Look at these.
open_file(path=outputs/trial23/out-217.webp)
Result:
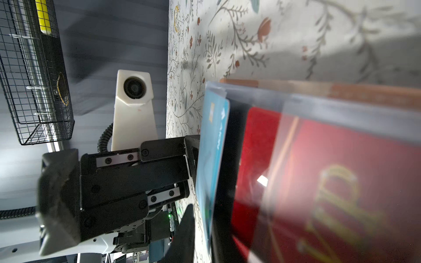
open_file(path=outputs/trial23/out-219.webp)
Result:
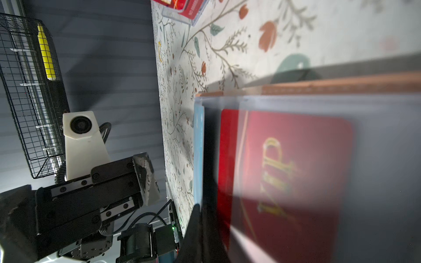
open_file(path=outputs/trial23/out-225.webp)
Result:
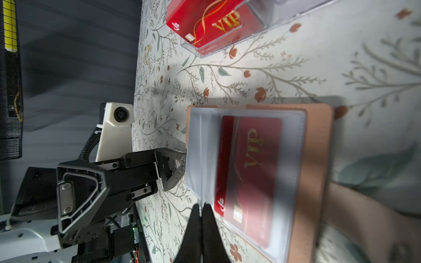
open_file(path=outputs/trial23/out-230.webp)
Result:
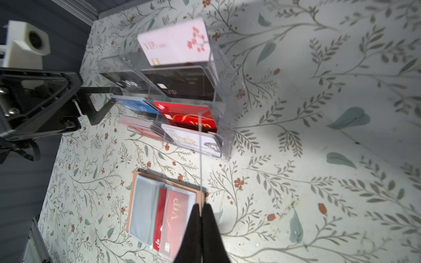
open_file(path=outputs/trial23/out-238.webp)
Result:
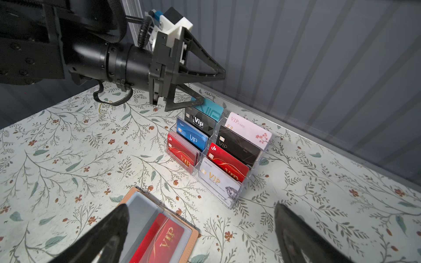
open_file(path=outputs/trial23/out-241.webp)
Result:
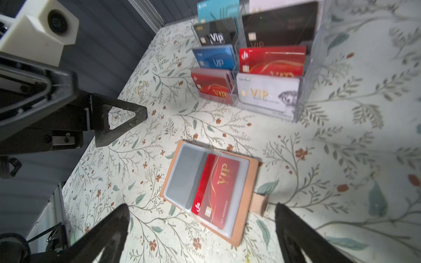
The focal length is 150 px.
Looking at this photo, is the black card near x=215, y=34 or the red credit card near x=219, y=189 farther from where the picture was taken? The more distant is the black card.
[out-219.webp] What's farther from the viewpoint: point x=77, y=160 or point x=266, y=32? Probably point x=77, y=160.
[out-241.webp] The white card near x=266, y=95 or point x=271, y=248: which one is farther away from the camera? The white card near x=266, y=95.
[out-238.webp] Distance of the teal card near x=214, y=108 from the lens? Estimated at 31.8 centimetres.
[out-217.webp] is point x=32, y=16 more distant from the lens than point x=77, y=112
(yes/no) No
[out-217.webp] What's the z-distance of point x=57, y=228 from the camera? Close to 7.1 centimetres.
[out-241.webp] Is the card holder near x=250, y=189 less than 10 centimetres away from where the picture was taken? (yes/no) No
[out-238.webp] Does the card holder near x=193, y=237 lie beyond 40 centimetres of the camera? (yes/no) No
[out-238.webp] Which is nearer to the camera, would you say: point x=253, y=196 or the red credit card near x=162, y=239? I'd say the red credit card near x=162, y=239.
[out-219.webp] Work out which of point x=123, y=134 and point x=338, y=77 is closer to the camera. The closer one is point x=338, y=77.
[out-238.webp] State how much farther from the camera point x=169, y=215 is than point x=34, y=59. Something like 12.7 centimetres.
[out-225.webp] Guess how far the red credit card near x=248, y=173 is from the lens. Roughly 11.6 centimetres from the viewpoint.
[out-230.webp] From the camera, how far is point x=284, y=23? It's 19.2 centimetres away.
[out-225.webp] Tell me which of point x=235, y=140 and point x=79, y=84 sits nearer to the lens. The closer one is point x=235, y=140.
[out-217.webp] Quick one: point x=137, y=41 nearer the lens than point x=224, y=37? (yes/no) No
